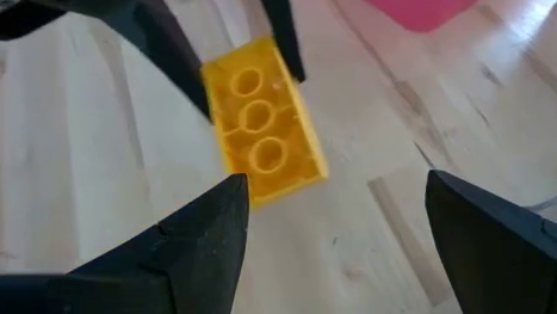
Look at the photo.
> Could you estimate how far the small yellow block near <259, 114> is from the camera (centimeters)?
Roughly 14.3 cm.
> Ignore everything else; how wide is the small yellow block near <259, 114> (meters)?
Roughly 0.033 m.
